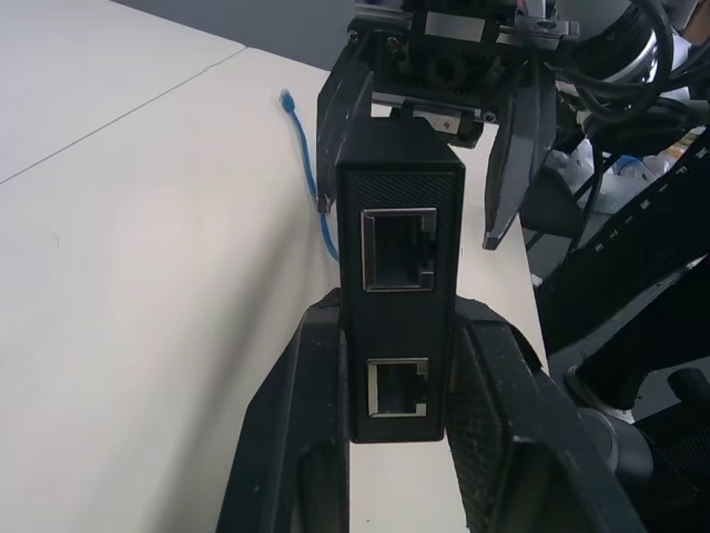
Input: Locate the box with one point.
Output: (399, 322)
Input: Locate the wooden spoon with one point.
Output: Not in view
